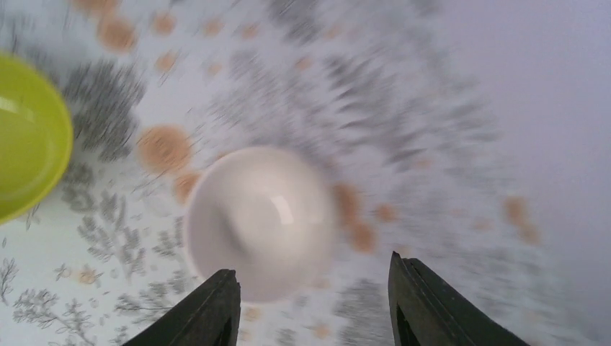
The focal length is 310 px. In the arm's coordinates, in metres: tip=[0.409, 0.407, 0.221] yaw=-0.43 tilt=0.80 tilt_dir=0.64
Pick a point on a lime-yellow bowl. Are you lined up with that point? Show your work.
Lime-yellow bowl: at (37, 135)
Where the gripper would land if lowered vertically: (218, 263)
Error right in the picture ≈ -0.135 m
Error up in the picture ≈ 0.091 m
Picture right, in the arm's axes = (cos(yaw), sin(yaw)) = (cos(-0.43), sin(-0.43)) = (0.909, -0.417)
Picture up, in the arm's axes = (-sin(yaw), cos(yaw)) = (0.417, 0.909)
Move = error right · picture right + error up · picture up = -0.135 · (0.909, -0.417) + 0.091 · (0.417, 0.909) = (-0.085, 0.139) m
Target = tip + move = (0.409, 0.407) + (-0.085, 0.139) = (0.324, 0.546) m
Distance to move = √((-0.085)² + 0.139²) = 0.163 m
Lined up (within 0.02 m)? 0.163 ≥ 0.02, so no
